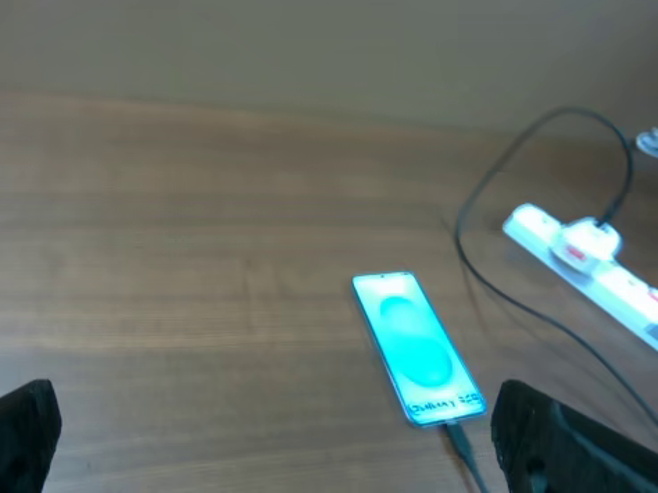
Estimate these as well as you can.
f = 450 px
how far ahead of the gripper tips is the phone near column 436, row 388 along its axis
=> approx. 207 mm
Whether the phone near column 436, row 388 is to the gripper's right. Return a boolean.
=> true
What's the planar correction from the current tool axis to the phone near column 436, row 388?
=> 127 mm to the right, 194 mm down
